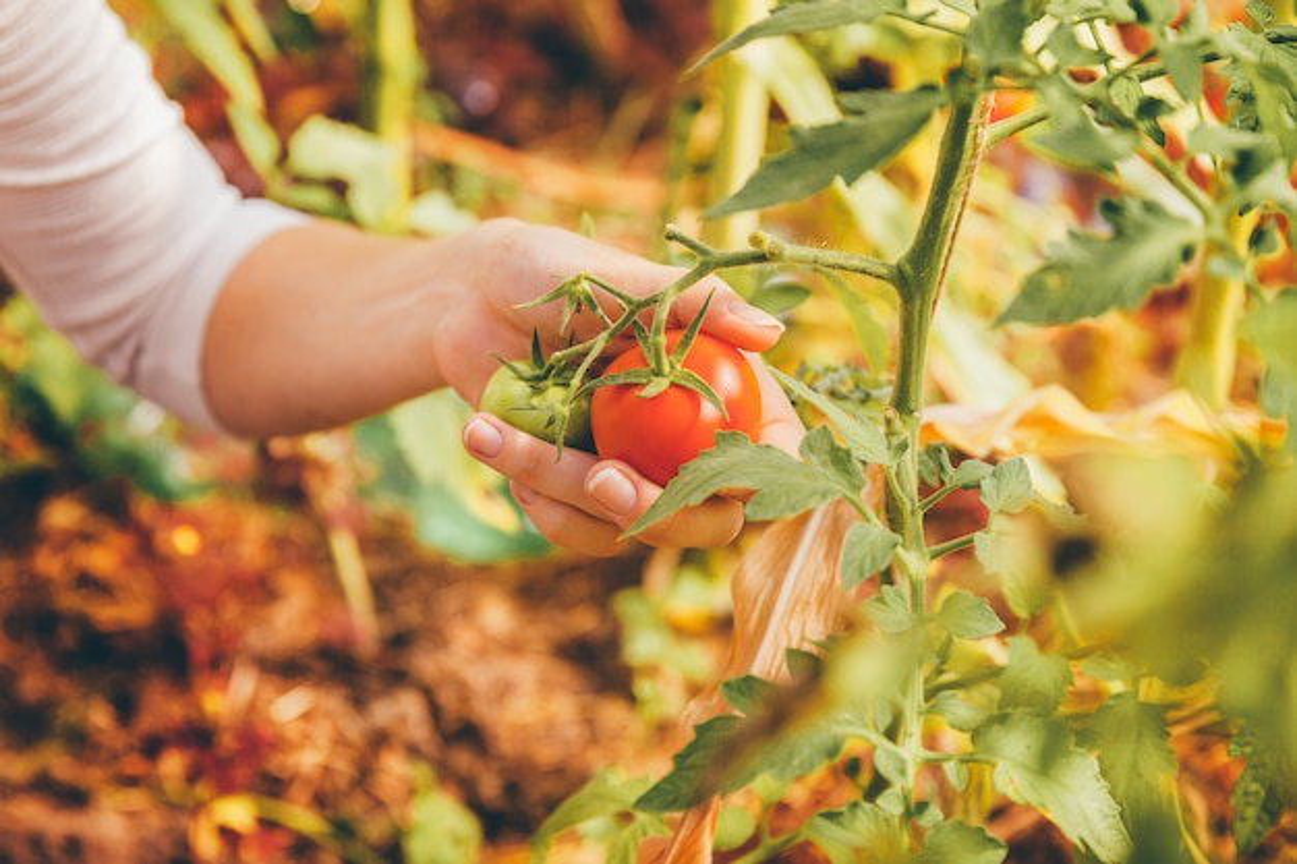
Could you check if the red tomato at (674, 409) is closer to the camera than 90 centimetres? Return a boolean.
true
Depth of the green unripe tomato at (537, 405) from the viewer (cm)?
63.9
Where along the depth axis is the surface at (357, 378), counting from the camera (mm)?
830
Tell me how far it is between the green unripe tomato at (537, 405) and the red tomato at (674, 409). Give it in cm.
5.0
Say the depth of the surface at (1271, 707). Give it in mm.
392
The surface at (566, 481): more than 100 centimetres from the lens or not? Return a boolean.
false
